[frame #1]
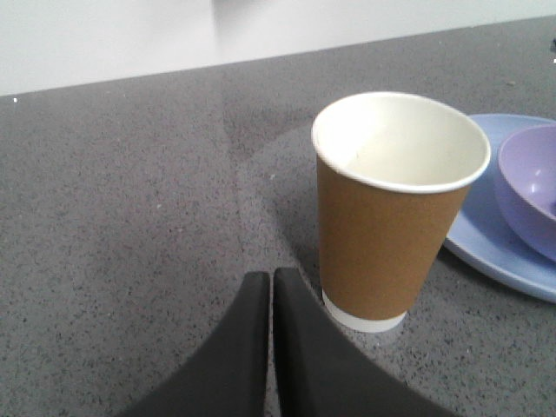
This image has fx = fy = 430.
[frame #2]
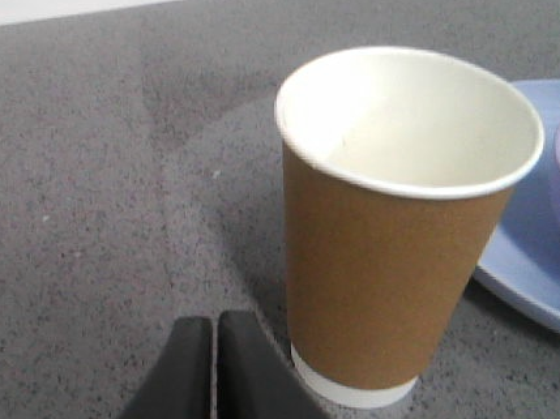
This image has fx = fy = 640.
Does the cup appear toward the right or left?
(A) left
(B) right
B
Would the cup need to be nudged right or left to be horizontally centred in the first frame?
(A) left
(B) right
A
